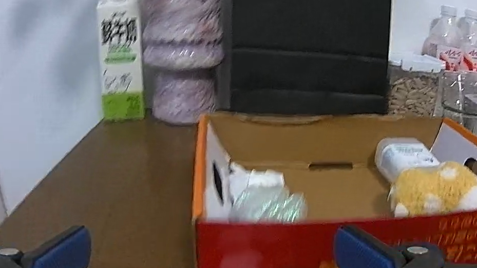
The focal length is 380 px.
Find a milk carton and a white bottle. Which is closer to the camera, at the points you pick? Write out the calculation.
Milk carton: pixel (120, 52), depth ≈ 61.6 cm
White bottle: pixel (404, 157), depth ≈ 39.7 cm
Comparison: 39.7 < 61.6
Closer: white bottle
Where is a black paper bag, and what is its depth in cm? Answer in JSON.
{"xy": [311, 21], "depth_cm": 56.1}
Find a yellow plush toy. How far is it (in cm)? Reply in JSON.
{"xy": [440, 188], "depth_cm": 32.0}
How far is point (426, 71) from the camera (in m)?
0.559
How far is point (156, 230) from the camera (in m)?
0.353
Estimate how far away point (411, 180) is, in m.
0.332
